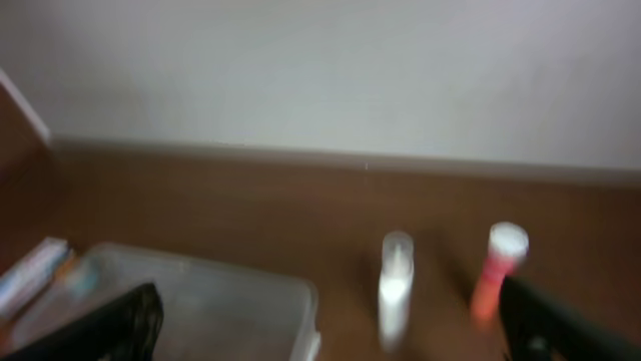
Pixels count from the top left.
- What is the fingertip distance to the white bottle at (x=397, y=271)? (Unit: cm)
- About 25.4 cm.
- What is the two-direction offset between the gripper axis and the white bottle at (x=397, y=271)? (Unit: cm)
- Go 7.9 cm right and 15.0 cm down.
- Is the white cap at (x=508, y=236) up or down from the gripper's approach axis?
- Shift down.
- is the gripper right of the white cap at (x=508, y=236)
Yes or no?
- no
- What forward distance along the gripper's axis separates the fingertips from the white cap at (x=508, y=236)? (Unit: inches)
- Something like 8.0 in.
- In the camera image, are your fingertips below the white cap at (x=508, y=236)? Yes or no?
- Yes.
